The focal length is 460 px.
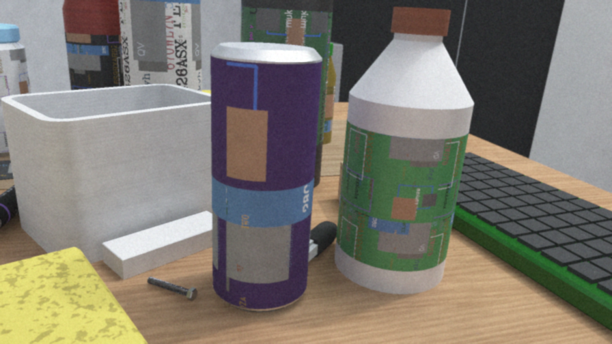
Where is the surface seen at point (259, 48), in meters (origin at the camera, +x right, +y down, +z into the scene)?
(-0.021, -0.056, 0.207)

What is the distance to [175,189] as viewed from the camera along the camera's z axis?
1.014ft

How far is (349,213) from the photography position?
0.269 meters

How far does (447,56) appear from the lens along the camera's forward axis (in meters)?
0.245

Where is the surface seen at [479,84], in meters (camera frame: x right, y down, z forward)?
(1.035, -0.521, 2.758)

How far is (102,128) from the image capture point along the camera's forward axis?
0.856 feet

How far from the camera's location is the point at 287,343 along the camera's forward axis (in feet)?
0.726

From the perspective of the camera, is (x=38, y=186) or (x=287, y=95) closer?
(x=287, y=95)

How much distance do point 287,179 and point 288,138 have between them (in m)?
0.020

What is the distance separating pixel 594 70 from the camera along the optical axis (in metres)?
1.355

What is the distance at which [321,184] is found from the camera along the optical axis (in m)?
0.427

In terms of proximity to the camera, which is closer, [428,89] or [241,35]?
[428,89]

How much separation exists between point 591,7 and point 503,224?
1.353m

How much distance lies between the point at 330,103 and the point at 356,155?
0.293 metres

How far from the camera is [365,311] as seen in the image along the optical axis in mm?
249

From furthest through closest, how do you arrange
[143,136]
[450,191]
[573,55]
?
[573,55] > [143,136] > [450,191]

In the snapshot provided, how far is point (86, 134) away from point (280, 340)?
153 mm
